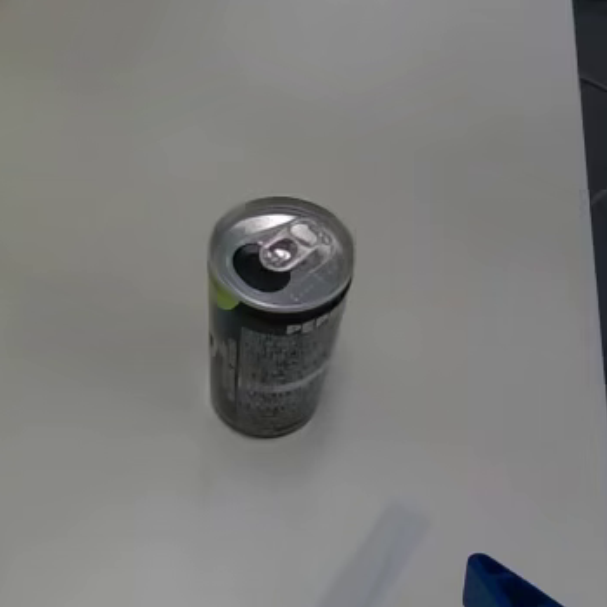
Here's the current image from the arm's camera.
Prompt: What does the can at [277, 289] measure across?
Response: 0.047 meters.

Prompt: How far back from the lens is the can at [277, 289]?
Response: 0.234 meters.

